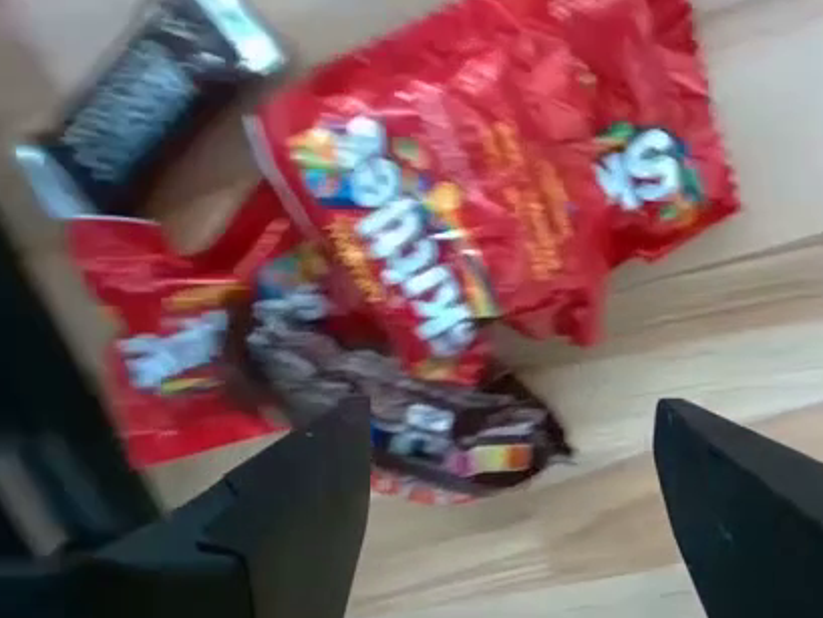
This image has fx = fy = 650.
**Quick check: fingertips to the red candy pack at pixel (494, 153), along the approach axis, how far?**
Estimated 0.040 meters.

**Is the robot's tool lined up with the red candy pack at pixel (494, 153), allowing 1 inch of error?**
No.

